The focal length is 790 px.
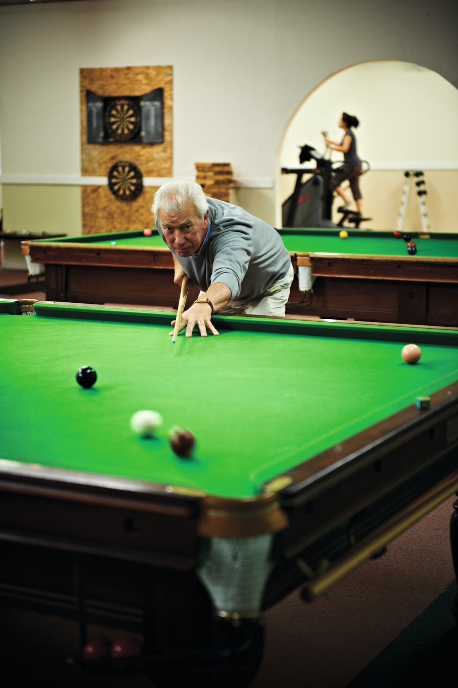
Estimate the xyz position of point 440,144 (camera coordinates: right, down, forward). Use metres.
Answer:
(3.03, -2.87, 11.39)

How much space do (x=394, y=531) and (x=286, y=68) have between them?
778cm

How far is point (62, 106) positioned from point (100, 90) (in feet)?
1.94

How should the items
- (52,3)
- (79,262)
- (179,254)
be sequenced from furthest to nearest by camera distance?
(52,3) → (79,262) → (179,254)

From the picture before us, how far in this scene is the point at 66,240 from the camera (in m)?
5.09

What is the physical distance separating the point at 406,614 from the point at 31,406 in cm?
131

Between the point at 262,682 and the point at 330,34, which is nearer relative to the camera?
the point at 262,682

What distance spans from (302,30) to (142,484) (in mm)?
8145

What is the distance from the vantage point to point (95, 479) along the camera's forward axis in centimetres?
118

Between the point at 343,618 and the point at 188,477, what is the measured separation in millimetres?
1276

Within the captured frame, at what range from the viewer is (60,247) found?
15.9 feet

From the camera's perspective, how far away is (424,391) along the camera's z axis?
1807mm

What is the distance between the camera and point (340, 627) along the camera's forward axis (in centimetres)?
226

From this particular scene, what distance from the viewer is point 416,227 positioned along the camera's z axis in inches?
458

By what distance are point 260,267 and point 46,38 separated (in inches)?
301

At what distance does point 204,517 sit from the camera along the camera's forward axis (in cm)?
111

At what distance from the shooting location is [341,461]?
1298mm

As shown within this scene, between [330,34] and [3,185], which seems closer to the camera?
[330,34]

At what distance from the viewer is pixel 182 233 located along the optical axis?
2916 mm

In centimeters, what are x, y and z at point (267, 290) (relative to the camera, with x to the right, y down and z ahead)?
(17, -24, 360)

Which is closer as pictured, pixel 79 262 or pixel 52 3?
pixel 79 262

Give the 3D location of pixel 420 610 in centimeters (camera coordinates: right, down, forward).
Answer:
(57, 79, 234)

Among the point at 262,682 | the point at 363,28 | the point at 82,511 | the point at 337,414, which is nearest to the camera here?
the point at 82,511
